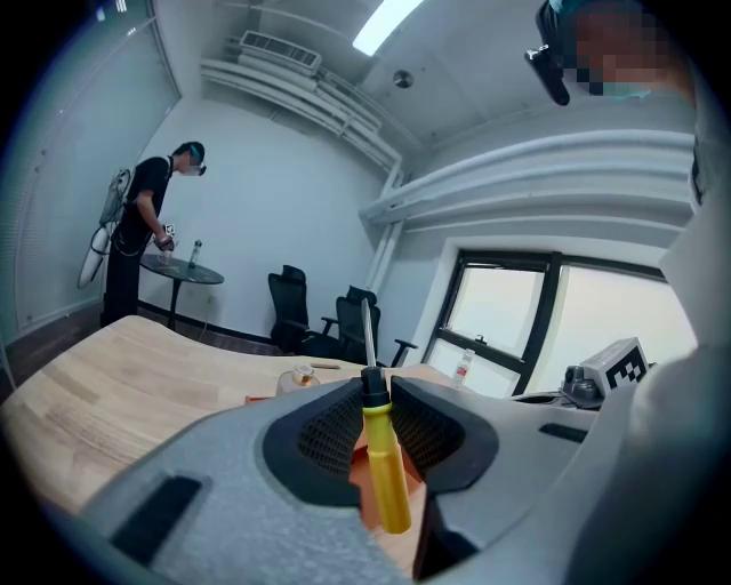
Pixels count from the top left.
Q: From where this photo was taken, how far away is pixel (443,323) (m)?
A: About 1.6 m.
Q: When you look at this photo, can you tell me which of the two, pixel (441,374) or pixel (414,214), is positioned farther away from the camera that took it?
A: Pixel (414,214).
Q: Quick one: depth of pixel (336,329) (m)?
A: About 2.2 m.
